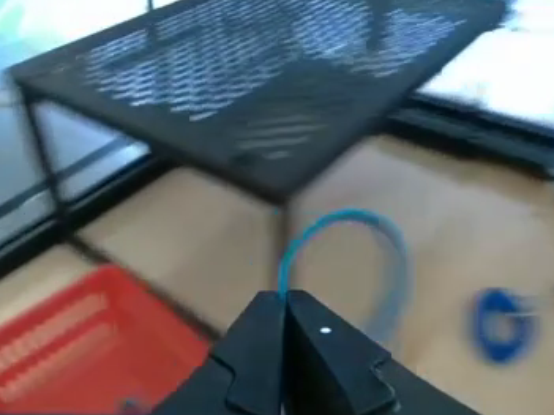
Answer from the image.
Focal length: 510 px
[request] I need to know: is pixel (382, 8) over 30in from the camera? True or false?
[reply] False
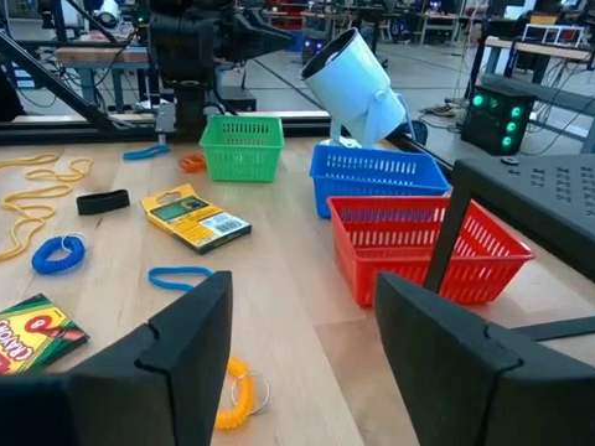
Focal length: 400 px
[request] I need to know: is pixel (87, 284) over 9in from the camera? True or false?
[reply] True
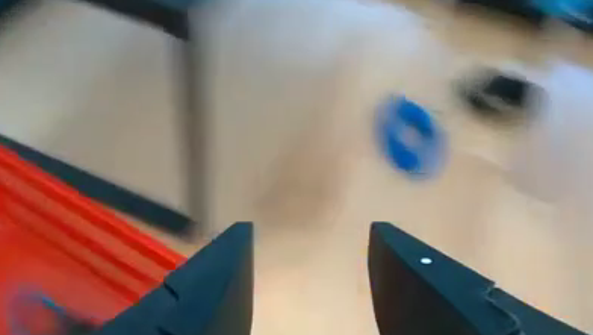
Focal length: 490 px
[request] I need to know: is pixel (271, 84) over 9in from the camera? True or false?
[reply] True
